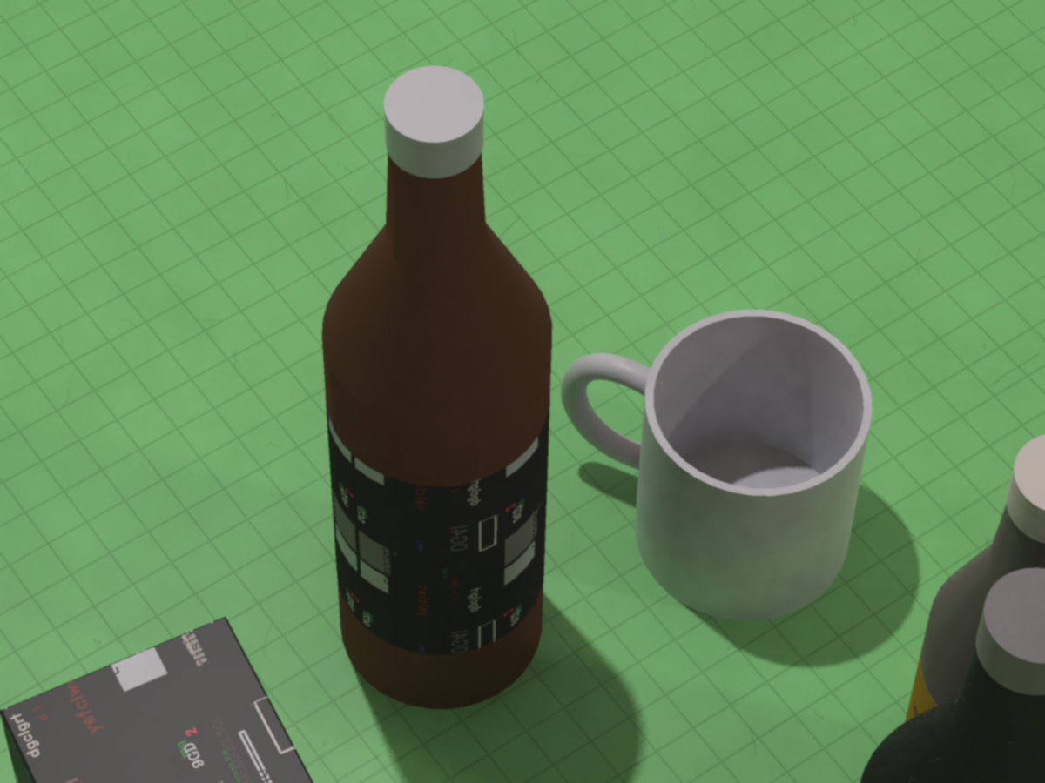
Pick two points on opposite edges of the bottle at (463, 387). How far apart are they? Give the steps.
Real size ≈ 7.4 cm
Edge pixels: (325, 387), (549, 387)
Apparent size = 549 − 325 = 224 px
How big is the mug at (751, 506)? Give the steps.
Real size ≈ 11.8 cm
Edge pixels: (693, 323), (785, 614)
Apparent size = √((785 − 693)² + (614 − 323)²) = 305 px
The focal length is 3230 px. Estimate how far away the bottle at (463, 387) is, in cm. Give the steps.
Distance from the camera = focal length × real size / apparent size = 3230 × 7.4 / 224 = 106.7 cm
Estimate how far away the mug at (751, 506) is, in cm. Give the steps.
Distance from the camera = focal length × real size / apparent size = 3230 × 11.8 / 305 = 125.0 cm
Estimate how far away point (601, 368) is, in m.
1.192
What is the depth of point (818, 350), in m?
1.194
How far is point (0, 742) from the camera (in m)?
1.182
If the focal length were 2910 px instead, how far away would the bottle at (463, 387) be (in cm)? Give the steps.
Distance from the camera = focal length × real size / apparent size = 2910 × 7.4 / 224 = 96.1 cm
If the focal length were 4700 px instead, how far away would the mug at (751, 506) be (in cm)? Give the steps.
Distance from the camera = focal length × real size / apparent size = 4700 × 11.8 / 305 = 181.8 cm
